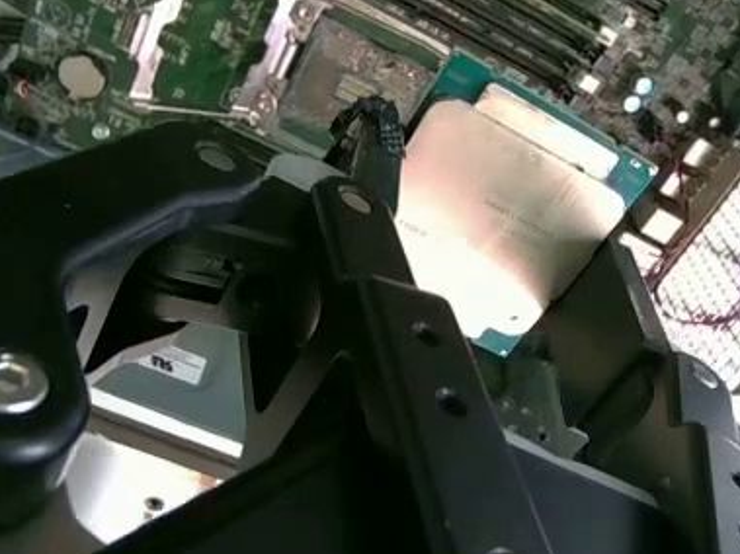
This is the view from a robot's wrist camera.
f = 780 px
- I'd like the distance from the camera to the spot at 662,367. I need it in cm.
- 12.1 centimeters.
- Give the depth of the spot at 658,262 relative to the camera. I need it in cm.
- 35.9 centimeters.
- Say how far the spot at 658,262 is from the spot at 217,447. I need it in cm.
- 21.9 centimeters.
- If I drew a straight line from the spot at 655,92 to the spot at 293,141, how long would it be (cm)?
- 17.1 centimeters.
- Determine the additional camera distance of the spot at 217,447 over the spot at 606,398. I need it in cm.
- 14.1 centimeters.
